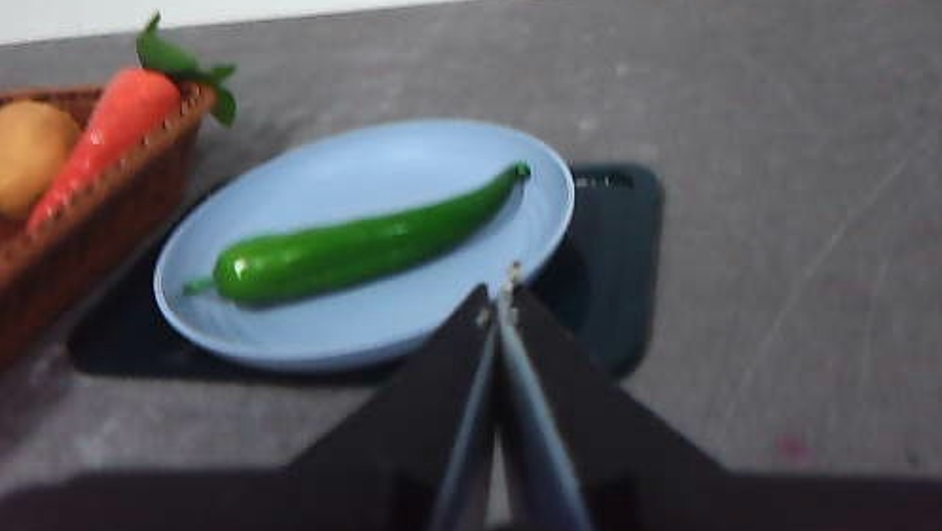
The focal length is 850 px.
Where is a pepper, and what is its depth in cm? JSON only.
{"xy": [366, 241], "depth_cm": 39.6}
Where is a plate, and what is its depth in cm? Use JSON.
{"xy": [332, 171], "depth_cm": 48.6}
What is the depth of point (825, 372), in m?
0.316
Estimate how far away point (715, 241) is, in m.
0.397
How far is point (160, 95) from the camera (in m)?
0.490
